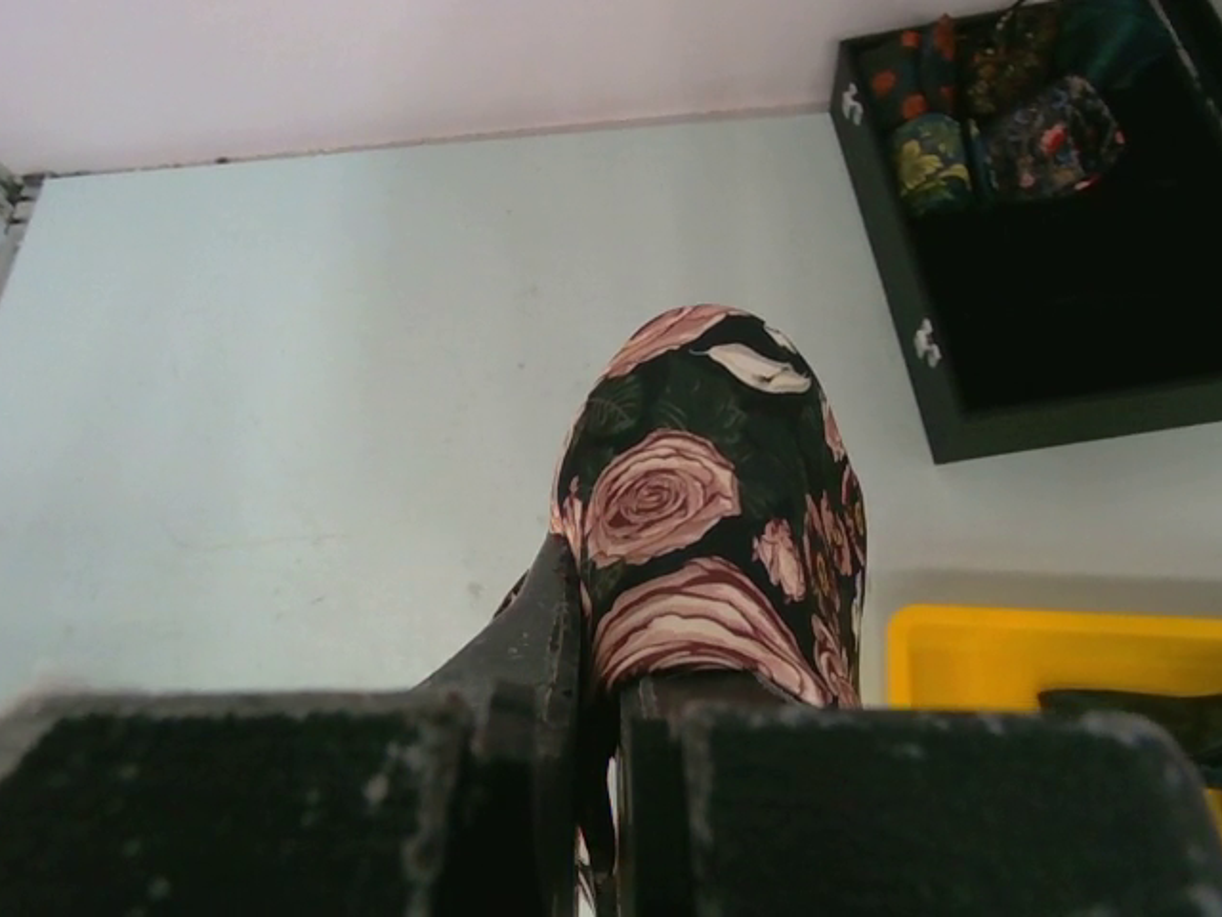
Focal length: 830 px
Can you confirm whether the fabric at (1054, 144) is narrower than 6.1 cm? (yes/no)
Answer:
No
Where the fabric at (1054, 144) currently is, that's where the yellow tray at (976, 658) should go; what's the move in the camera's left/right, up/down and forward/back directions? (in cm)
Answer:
Right by 9.2 cm, up by 35.8 cm, forward by 7.3 cm
